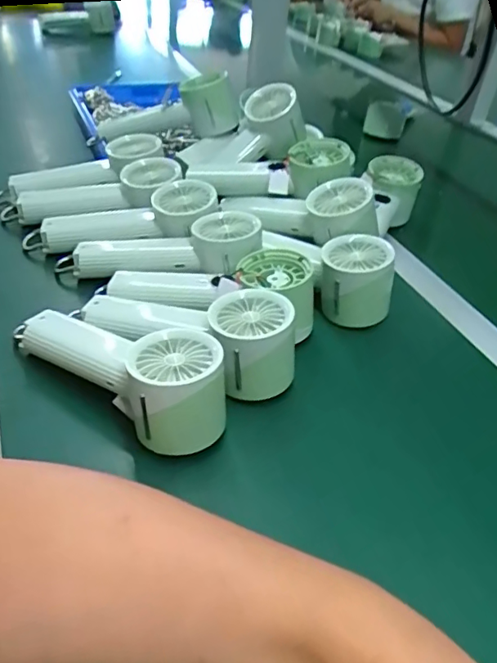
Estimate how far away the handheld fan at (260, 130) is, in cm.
63.9
